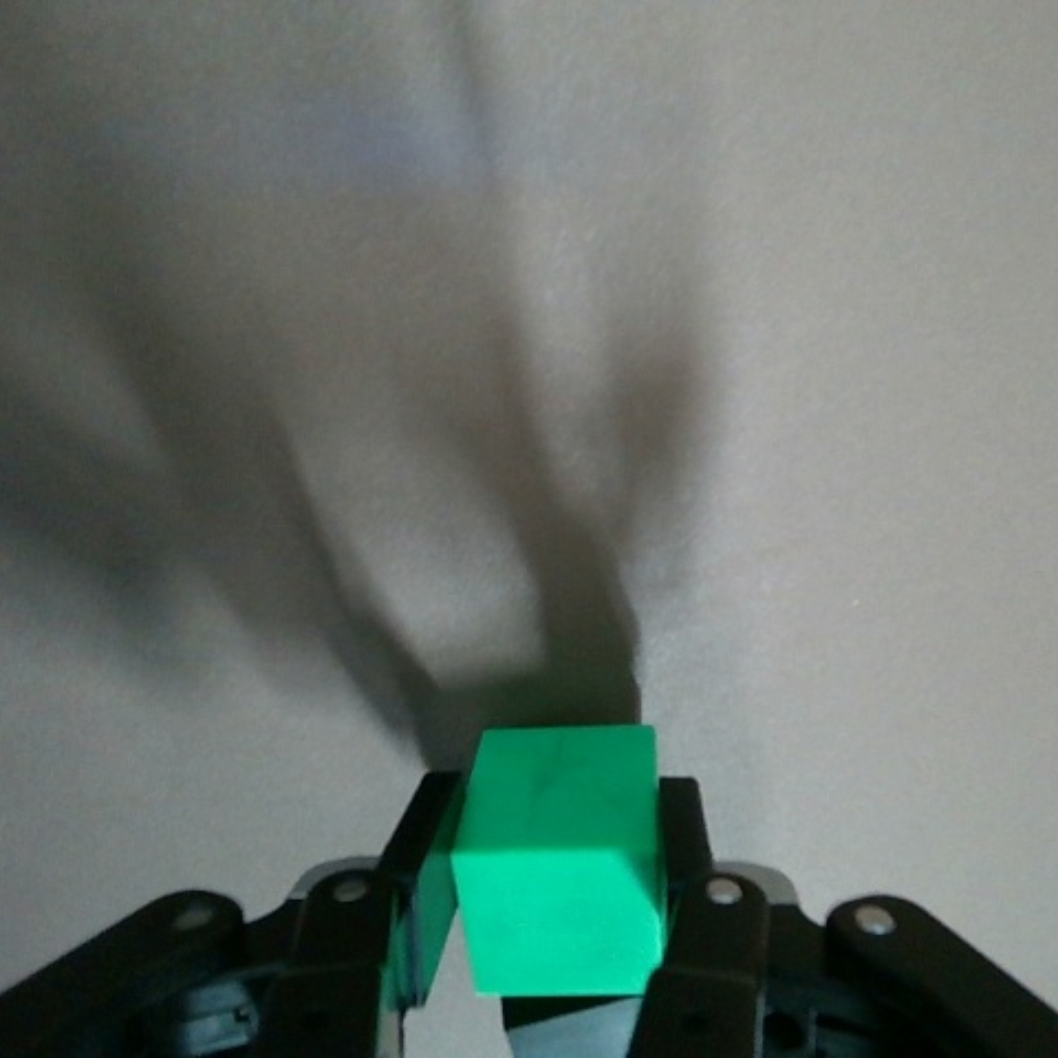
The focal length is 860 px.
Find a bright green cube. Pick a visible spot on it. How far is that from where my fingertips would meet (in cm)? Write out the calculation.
Where the fingertips would meet: at (559, 861), depth ~ 16.4 cm
Bright green cube: at (554, 860), depth ~ 13.3 cm
Forward = object depth - fingertip depth = 13.3 - 16.4 = -3.1 cm
Right of the fingertips ~ 0.1 cm
Down from the fingertips ~ -1.2 cm
Total distance = sqrt(forward**2 + right**2 + down**2) = sqrt((-3.1)**2 + 0.1**2 + (-1.2)**2) = 3.3 cm
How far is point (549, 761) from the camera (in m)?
0.152
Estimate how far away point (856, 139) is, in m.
0.130
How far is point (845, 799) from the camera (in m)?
0.199
